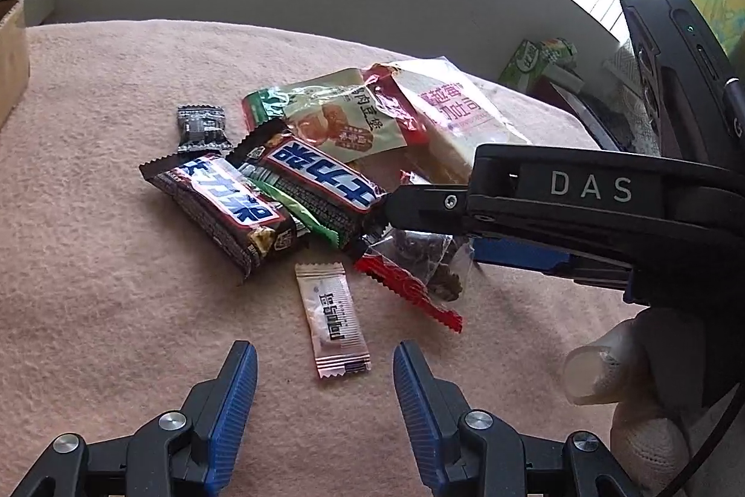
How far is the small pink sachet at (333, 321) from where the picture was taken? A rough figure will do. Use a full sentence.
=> The depth of the small pink sachet at (333, 321) is 146 mm.
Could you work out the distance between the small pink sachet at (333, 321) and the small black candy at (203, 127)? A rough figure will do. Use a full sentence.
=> The segment joining the small pink sachet at (333, 321) and the small black candy at (203, 127) has a length of 118 mm.
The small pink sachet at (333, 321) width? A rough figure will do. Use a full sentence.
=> Edge to edge, the small pink sachet at (333, 321) spans 20 mm.
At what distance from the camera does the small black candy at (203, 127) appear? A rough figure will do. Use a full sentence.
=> The scene depth at the small black candy at (203, 127) is 179 mm.
